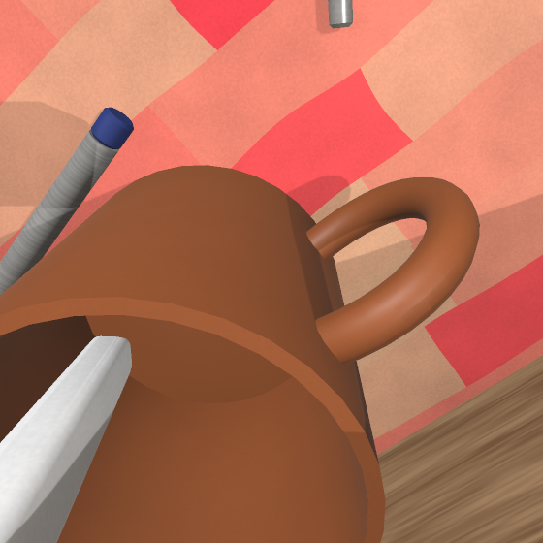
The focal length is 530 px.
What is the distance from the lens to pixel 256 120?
15.6 centimetres

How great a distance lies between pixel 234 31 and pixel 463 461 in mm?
152

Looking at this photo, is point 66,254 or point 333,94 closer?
point 66,254

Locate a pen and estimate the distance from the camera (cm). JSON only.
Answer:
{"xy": [66, 194], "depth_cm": 15.7}

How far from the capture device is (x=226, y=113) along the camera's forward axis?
156mm

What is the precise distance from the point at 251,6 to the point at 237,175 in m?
0.05

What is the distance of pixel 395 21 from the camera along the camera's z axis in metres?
0.14

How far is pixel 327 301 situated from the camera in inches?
4.58

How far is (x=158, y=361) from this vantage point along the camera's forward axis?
0.610 feet

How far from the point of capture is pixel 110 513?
0.14 metres

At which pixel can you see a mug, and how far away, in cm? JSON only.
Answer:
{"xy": [210, 396], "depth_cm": 19.1}

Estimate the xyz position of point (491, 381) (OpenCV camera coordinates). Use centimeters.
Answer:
(7.9, 4.0, 19.0)

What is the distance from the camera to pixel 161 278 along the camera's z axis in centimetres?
8.5

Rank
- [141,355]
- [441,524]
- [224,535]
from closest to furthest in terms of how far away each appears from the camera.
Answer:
[224,535] < [441,524] < [141,355]

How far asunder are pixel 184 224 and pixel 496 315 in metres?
0.12

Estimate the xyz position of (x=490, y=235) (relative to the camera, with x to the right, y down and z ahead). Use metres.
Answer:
(0.070, -0.012, 0.168)

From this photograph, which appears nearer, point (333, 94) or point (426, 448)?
point (333, 94)

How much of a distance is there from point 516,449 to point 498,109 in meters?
0.10

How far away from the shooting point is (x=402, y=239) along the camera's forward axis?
0.17 m
